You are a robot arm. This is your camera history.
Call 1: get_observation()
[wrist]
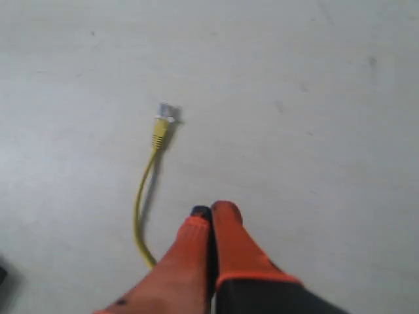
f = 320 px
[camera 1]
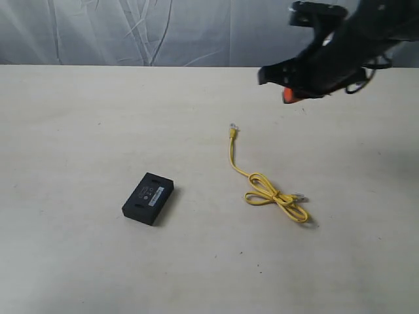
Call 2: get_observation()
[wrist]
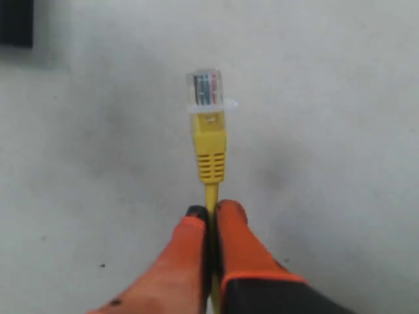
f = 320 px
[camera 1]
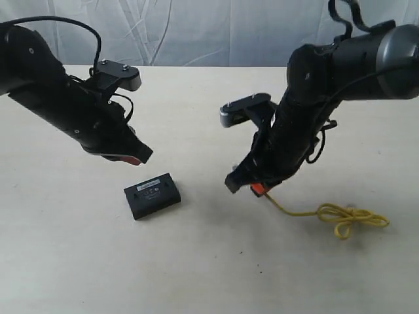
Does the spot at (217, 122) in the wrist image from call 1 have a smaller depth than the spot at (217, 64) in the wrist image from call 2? no
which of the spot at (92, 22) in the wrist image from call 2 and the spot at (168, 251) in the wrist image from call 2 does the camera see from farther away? the spot at (92, 22) in the wrist image from call 2
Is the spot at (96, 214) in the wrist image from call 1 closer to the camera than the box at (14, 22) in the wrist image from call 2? no
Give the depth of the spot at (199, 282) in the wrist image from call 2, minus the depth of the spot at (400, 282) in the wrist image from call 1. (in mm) -157 millimetres
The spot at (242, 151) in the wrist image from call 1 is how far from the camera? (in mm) ~265 millimetres
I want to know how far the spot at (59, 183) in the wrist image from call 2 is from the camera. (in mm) ~187 millimetres
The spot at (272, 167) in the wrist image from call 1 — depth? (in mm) ~258 millimetres
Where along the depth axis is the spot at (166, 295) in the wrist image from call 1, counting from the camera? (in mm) ~65 millimetres
